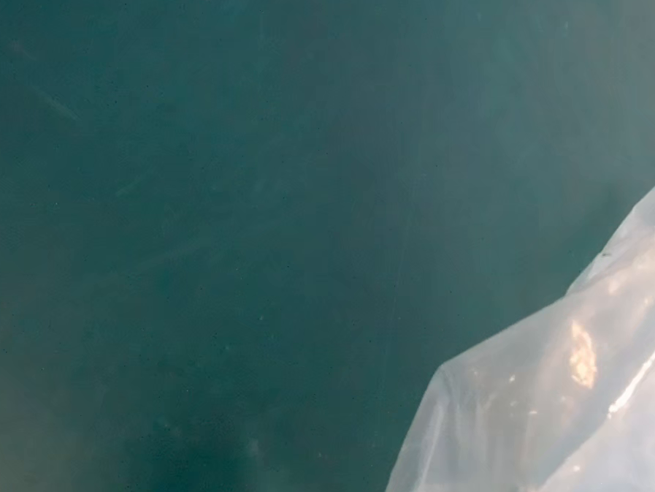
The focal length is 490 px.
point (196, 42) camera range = 0.122 meters
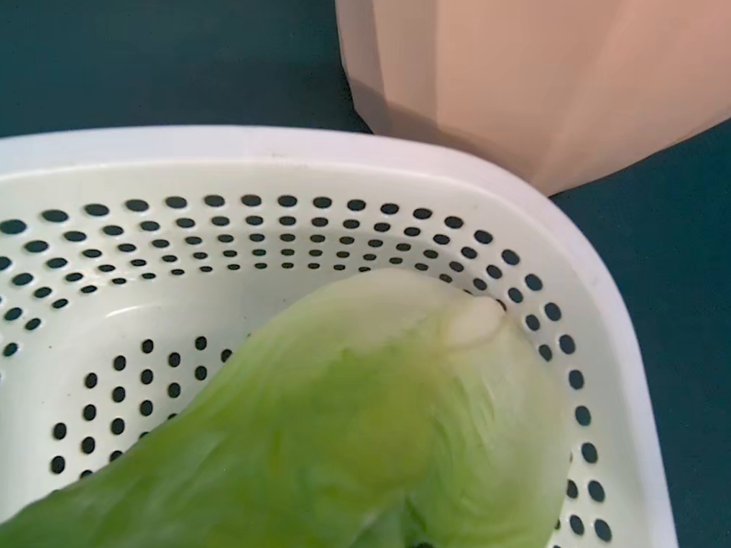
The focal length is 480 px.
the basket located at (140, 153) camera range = 0.144 meters
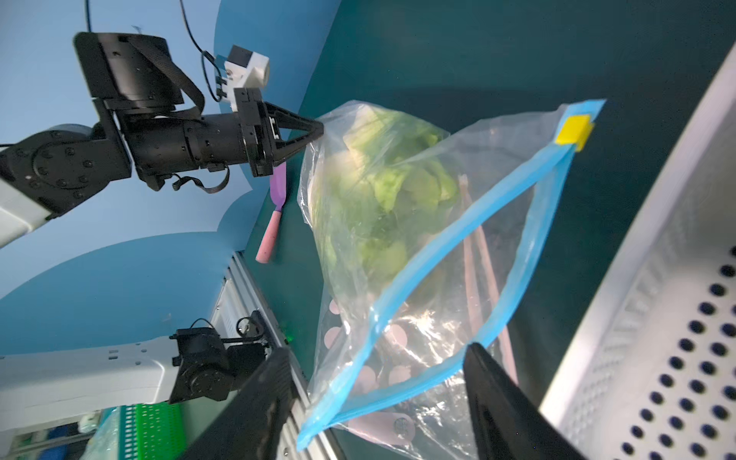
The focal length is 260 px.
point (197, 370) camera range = 0.348 meters
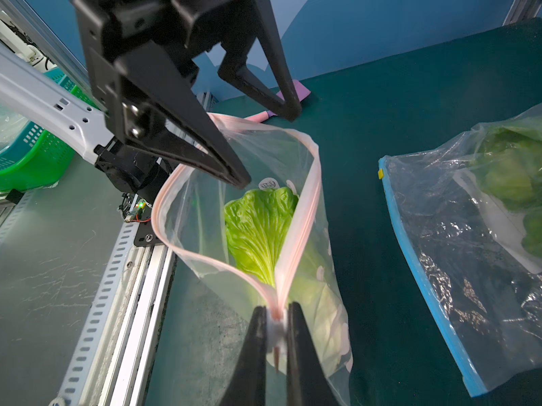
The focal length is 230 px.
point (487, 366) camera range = 0.206 meters
